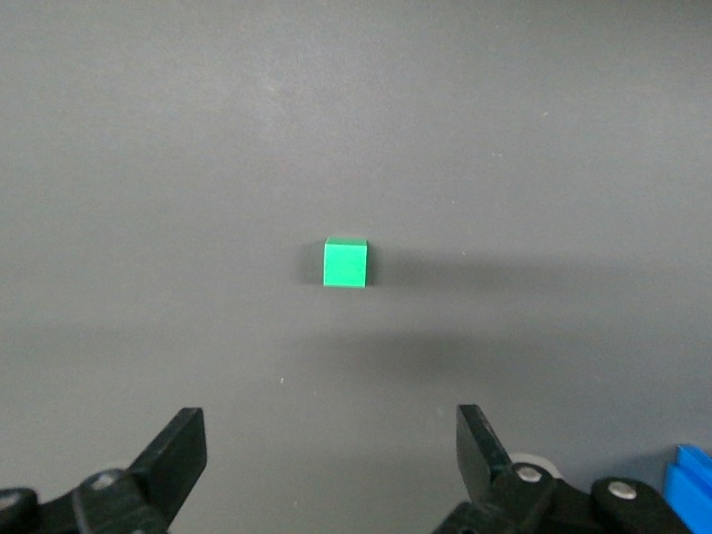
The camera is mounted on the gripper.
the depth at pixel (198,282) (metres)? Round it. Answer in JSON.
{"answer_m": 0.39}

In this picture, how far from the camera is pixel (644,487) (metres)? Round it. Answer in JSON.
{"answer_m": 0.10}

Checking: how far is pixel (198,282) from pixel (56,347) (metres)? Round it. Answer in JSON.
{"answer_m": 0.16}

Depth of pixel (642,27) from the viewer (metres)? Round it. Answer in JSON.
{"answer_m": 0.35}

